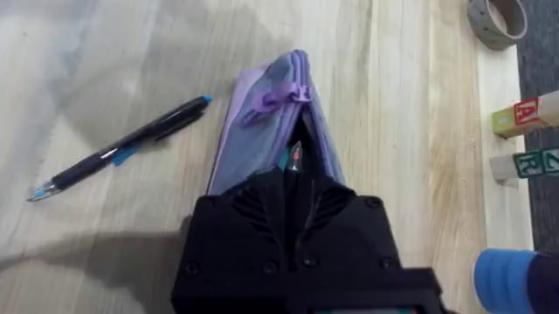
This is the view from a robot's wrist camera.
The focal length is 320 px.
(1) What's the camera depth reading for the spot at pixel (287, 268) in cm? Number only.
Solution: 12.7
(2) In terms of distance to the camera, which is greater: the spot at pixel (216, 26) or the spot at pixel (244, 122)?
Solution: spot at pixel (216, 26)
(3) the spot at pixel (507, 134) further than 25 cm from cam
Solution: Yes
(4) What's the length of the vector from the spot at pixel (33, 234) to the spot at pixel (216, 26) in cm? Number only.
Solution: 22.5
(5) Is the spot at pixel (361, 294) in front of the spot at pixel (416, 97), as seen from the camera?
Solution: Yes
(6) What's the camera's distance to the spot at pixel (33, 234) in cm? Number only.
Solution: 22.0
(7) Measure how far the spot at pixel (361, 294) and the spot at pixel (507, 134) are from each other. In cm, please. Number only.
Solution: 42.3
